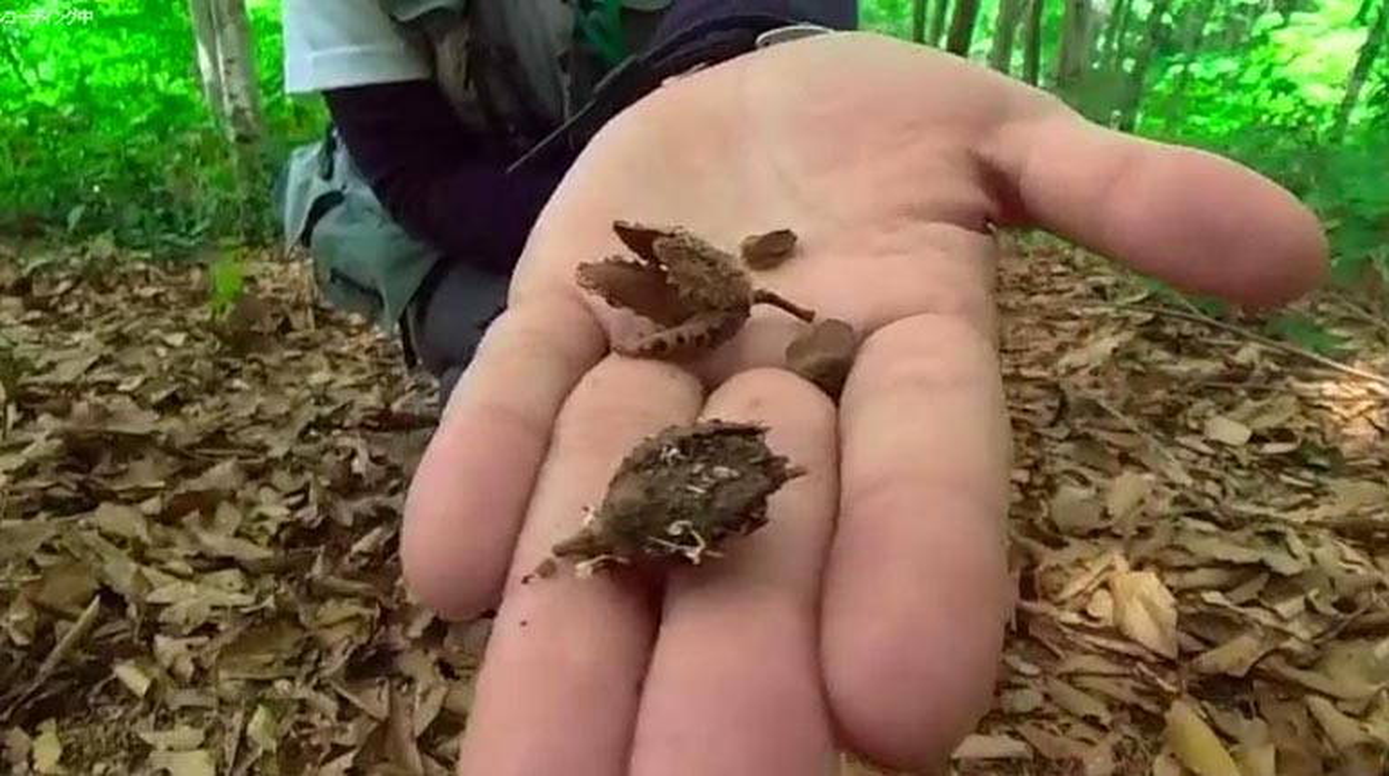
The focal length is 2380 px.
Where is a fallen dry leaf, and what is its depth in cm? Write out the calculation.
Location: (1145, 610)
Edge pixels: (1122, 572), (1174, 657)
Size in the image = sqrt((1174 - 1122)**2 + (657 - 572)**2) = 100 px
True size ~ 6.0 cm
Distance from the camera = focal length * true size / size in the image = 2380 * 6.0 / 100 = 142.8 cm
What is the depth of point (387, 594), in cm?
148.1
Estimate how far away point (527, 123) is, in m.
1.419
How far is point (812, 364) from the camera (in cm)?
99.1
